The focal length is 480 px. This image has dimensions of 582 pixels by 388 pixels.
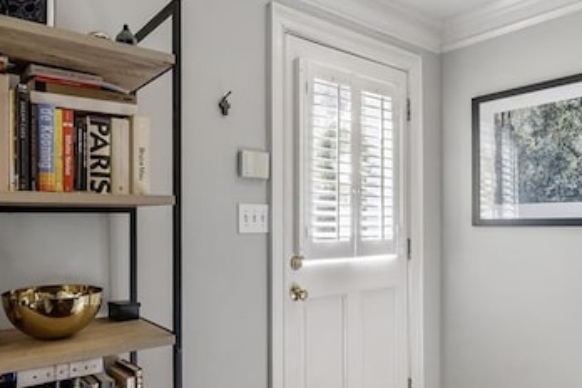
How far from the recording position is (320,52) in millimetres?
2326

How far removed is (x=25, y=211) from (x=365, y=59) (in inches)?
71.6

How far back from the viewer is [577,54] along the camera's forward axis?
2517 millimetres

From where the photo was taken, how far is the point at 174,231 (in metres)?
1.34

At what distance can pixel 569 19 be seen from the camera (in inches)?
100

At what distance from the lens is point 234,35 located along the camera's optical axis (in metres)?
1.98

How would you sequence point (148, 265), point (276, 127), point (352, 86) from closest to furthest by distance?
point (148, 265)
point (276, 127)
point (352, 86)

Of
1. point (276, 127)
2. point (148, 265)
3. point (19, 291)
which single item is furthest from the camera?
point (276, 127)

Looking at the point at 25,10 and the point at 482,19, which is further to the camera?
the point at 482,19

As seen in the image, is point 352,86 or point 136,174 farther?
point 352,86

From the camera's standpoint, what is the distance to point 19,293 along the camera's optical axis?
1145 millimetres

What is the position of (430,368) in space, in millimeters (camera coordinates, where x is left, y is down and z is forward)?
(-784, 1013, 2860)

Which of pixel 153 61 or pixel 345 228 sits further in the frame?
pixel 345 228

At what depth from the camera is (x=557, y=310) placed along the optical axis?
2.51 m

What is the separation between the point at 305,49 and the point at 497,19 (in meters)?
1.16

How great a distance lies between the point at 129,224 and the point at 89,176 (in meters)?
0.41

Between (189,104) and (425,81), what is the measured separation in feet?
5.34

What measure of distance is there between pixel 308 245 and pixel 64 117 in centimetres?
129

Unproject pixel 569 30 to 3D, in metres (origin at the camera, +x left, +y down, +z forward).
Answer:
(-1.31, -0.77, 2.55)

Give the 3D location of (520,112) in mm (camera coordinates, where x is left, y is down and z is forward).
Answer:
(-1149, -406, 2664)

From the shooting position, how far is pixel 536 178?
8.51ft

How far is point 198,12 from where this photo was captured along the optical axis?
186 cm

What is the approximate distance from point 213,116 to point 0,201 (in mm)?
985
